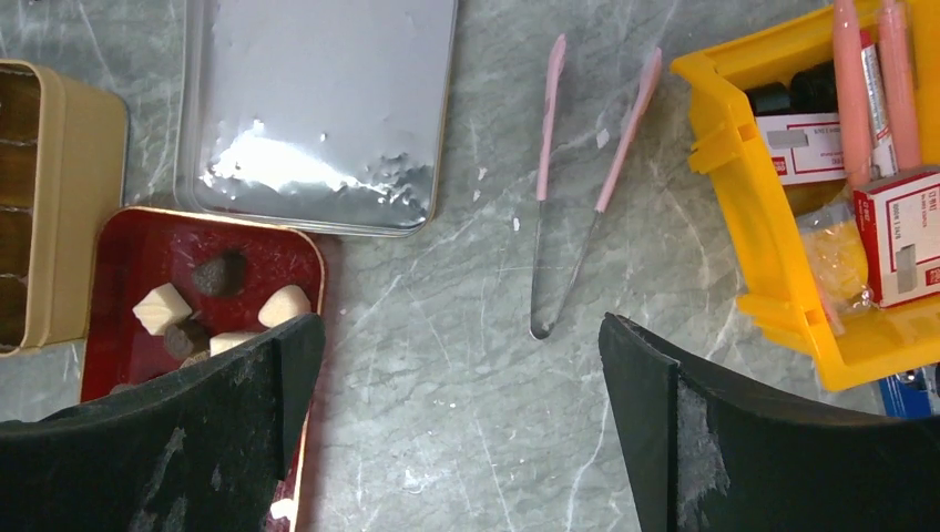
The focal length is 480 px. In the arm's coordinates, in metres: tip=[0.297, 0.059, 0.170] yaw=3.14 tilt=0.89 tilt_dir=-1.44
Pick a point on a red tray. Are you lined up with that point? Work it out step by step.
Red tray: pixel (126, 249)
Where the gripper would land if it went straight down: (512, 294)
Gap right in the image ≈ -0.274 m
Gap up in the image ≈ 0.031 m
Image right, in the arm's axes = (cos(yaw), sin(yaw)) = (cos(3.14), sin(3.14)) = (-1.000, 0.002)
Image up, in the arm's axes = (-sin(yaw), cos(yaw)) = (-0.002, -1.000)
Move = gap right × image right + gap up × image up = -0.274 × (-1.000, 0.002) + 0.031 × (-0.002, -1.000) = (0.274, -0.032) m
Target = tip + move = (0.297, 0.059) + (0.274, -0.032) = (0.571, 0.027) m
Length of the move = √(0.274² + (-0.032)²) = 0.276 m
Lined up (within 0.02 m)? 0.276 ≥ 0.02, so no
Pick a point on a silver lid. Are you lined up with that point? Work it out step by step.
Silver lid: pixel (322, 112)
Where the gripper would land if it went straight down: (512, 294)
Gap right in the image ≈ -0.127 m
Gap up in the image ≈ 0.122 m
Image right, in the arm's axes = (cos(yaw), sin(yaw)) = (cos(3.14), sin(3.14)) = (-1.000, 0.002)
Image up, in the arm's axes = (-sin(yaw), cos(yaw)) = (-0.002, -1.000)
Move = gap right × image right + gap up × image up = -0.127 × (-1.000, 0.002) + 0.122 × (-0.002, -1.000) = (0.127, -0.122) m
Target = tip + move = (0.297, 0.059) + (0.127, -0.122) = (0.424, -0.063) m
Length of the move = √(0.127² + (-0.122)²) = 0.176 m
Lined up (within 0.02 m)? 0.176 ≥ 0.02, so no
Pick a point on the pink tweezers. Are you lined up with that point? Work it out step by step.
Pink tweezers: pixel (544, 166)
Where the gripper would land if it went straight down: (512, 294)
Gap right in the image ≈ 0.022 m
Gap up in the image ≈ 0.077 m
Image right, in the arm's axes = (cos(yaw), sin(yaw)) = (cos(3.14), sin(3.14)) = (-1.000, 0.002)
Image up, in the arm's axes = (-sin(yaw), cos(yaw)) = (-0.002, -1.000)
Move = gap right × image right + gap up × image up = 0.022 × (-1.000, 0.002) + 0.077 × (-0.002, -1.000) = (-0.022, -0.077) m
Target = tip + move = (0.297, 0.059) + (-0.022, -0.077) = (0.275, -0.018) m
Length of the move = √((-0.022)² + (-0.077)²) = 0.080 m
Lined up (within 0.02 m)? 0.080 ≥ 0.02, so no
